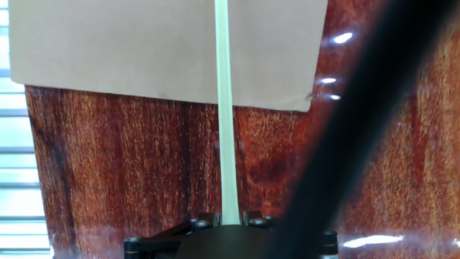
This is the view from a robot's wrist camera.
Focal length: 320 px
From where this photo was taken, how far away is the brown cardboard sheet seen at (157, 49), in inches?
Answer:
around 12.0 inches
